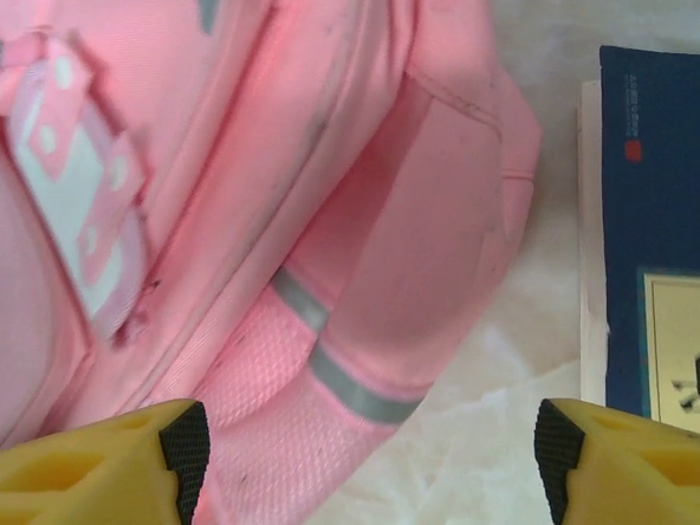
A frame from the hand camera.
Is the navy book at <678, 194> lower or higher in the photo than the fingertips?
higher
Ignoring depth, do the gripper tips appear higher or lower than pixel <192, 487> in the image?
higher
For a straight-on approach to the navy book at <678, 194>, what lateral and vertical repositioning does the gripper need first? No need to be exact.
right 0.10 m, then up 0.02 m
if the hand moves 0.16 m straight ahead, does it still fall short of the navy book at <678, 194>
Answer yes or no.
no
